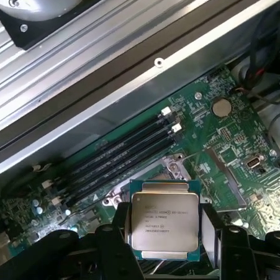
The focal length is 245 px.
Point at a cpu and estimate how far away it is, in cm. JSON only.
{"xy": [164, 223], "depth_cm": 14.1}
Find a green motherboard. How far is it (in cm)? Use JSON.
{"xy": [231, 146], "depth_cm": 26.7}
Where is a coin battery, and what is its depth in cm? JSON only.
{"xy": [220, 108], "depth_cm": 26.4}
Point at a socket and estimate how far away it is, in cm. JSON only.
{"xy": [176, 167], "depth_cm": 26.1}
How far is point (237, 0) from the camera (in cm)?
11.8
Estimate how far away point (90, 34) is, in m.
0.303
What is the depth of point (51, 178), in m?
0.275
